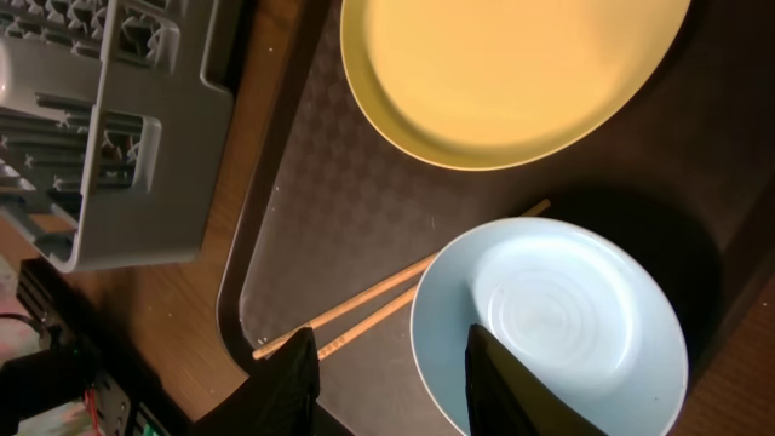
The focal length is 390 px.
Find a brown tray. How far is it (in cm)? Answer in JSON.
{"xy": [662, 182], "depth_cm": 19.2}
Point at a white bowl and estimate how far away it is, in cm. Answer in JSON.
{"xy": [528, 277], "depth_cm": 22.0}
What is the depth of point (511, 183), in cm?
22.7
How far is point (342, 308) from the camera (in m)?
0.289
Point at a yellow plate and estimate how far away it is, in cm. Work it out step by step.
Location: (488, 79)
Edges: (350, 85), (641, 85)
Apparent span = 641 - 350 = 291 px
True span ≈ 16.3 cm
Depth = focal length * true span / apparent span = 390 * 16.3 / 291 = 21.8 cm
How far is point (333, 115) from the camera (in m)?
0.285
